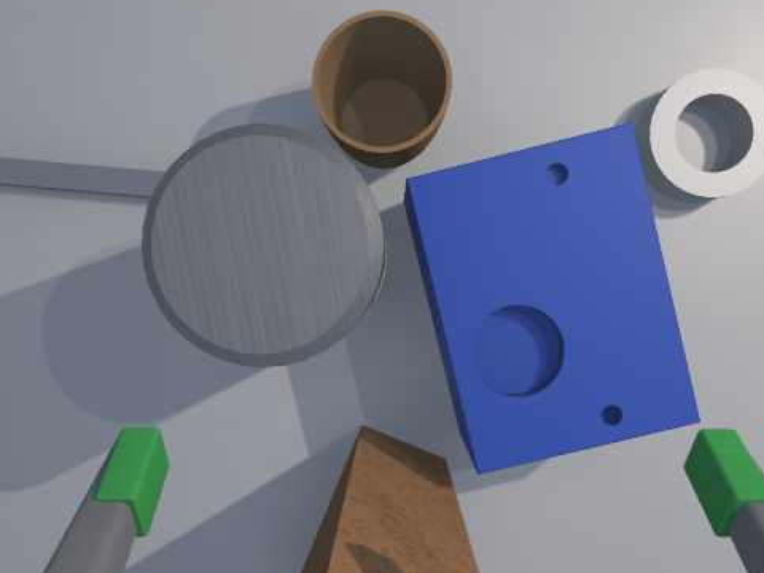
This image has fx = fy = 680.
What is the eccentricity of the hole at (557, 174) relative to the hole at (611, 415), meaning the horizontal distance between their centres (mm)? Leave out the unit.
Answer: 86
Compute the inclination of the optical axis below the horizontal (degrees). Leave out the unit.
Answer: 89
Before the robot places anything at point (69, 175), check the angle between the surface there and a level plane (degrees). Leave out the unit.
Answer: 0
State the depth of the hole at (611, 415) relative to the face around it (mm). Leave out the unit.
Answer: 8
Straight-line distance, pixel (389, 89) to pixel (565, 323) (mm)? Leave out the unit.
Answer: 132
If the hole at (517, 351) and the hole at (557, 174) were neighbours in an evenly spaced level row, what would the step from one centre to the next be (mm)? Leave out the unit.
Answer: 62
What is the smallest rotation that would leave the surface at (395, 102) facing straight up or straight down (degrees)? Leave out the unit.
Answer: 0
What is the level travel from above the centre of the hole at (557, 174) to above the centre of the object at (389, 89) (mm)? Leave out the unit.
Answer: 69
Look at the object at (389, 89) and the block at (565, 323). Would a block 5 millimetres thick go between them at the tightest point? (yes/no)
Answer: yes
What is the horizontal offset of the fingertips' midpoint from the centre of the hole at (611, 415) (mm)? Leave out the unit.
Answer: 72
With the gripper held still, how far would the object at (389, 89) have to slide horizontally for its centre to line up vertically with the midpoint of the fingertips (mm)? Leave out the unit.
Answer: 99
